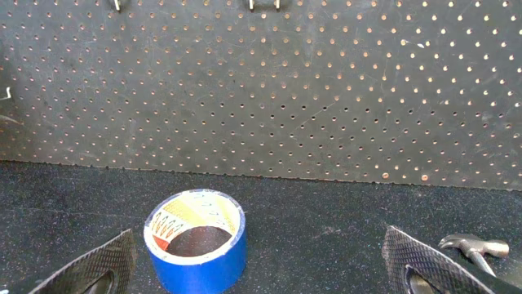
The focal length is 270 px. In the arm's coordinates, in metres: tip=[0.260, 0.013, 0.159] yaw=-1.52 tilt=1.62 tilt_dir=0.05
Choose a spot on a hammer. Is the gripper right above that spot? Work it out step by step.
Hammer: pixel (475, 246)
Where the gripper would land: below the picture
Error right in the picture ~ 0.185 m
Error up in the picture ~ 0.100 m
Picture right, in the arm's axes = (cos(yaw), sin(yaw)) = (cos(-1.52), sin(-1.52)) = (0.051, -0.999)
Picture up, in the arm's axes = (-sin(yaw), cos(yaw)) = (0.999, 0.051)
Move = error right * picture right + error up * picture up = 0.185 * (0.051, -0.999) + 0.100 * (0.999, 0.051) = (0.109, -0.180) m
Target = tip + move = (0.260, 0.013) + (0.109, -0.180) = (0.369, -0.167) m
Length of the move = sqrt(0.109**2 + (-0.180)**2) = 0.210 m
Lined up (within 0.02 m)? 0.210 >= 0.02, so no
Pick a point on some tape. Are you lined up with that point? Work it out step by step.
Tape: pixel (196, 239)
Where the gripper would land: below the picture
Error right in the picture ~ -0.072 m
Error up in the picture ~ 0.107 m
Picture right, in the arm's axes = (cos(yaw), sin(yaw)) = (cos(-1.52), sin(-1.52)) = (0.051, -0.999)
Picture up, in the arm's axes = (-sin(yaw), cos(yaw)) = (0.999, 0.051)
Move = error right * picture right + error up * picture up = -0.072 * (0.051, -0.999) + 0.107 * (0.999, 0.051) = (0.103, 0.077) m
Target = tip + move = (0.260, 0.013) + (0.103, 0.077) = (0.363, 0.090) m
Length of the move = sqrt(0.103**2 + 0.077**2) = 0.129 m
Lined up (within 0.02 m)? 0.129 >= 0.02, so no
